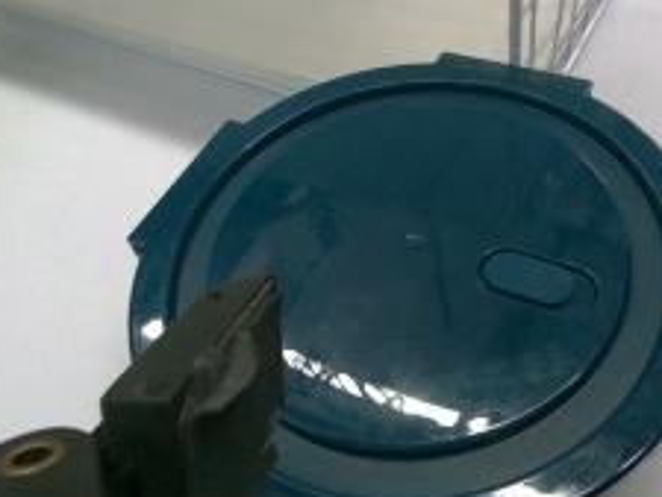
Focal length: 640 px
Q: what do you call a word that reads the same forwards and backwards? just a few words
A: it's a palindrome
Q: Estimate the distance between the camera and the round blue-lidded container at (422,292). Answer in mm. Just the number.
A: 164
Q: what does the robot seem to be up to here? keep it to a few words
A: reaching for a round lid
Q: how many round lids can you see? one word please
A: one
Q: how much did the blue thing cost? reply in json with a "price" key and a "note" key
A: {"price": null, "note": "can't tell from the photo"}
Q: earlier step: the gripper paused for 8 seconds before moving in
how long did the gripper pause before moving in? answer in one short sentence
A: it paused for 8 seconds.
